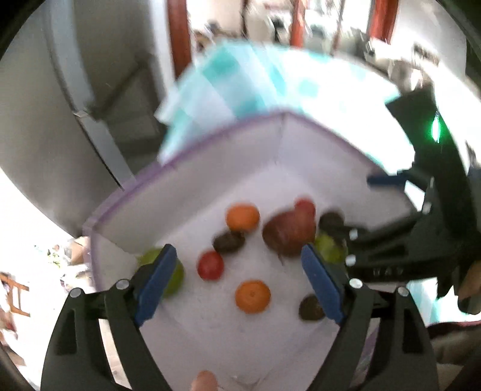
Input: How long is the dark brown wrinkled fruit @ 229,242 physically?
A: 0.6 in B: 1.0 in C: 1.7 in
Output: C
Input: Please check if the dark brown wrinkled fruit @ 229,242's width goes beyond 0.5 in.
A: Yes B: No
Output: A
